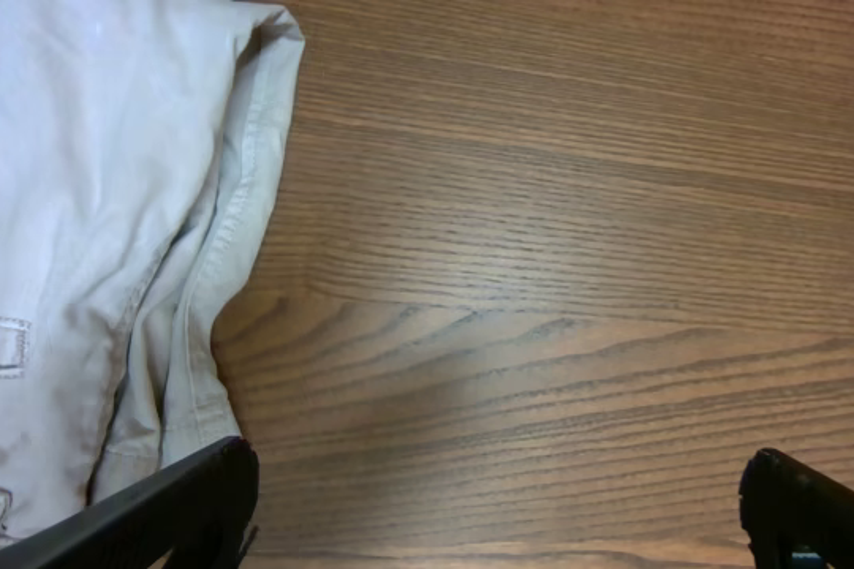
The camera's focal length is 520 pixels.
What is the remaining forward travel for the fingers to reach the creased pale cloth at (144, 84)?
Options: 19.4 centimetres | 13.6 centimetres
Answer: 13.6 centimetres
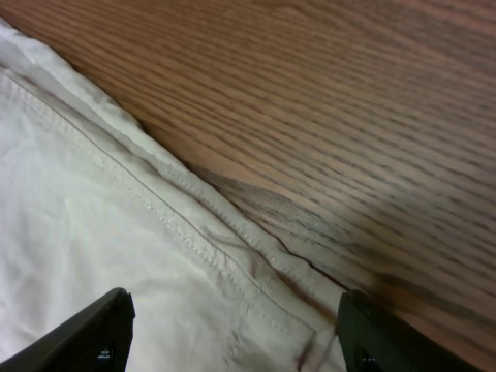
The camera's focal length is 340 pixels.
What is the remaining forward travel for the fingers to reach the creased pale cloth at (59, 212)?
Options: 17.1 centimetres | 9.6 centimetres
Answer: 9.6 centimetres
